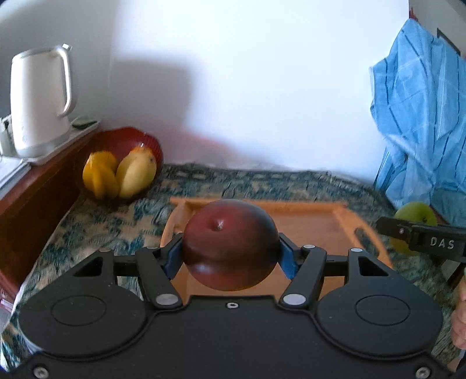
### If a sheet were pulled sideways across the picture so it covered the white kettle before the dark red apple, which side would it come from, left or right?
left

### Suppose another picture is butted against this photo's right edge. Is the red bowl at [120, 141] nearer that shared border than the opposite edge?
no

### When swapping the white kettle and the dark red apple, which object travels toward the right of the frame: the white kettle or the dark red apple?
the white kettle

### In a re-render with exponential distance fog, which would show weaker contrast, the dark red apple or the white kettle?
the white kettle

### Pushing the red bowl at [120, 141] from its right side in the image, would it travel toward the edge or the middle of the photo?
the edge

